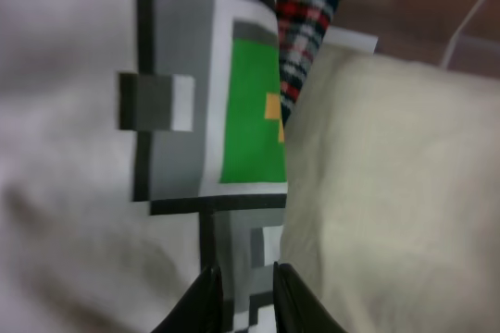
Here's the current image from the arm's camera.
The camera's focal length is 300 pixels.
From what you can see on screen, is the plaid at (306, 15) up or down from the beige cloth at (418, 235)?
up
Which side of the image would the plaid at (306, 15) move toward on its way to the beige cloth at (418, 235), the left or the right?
right
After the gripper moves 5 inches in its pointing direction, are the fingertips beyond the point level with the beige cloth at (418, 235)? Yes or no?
yes
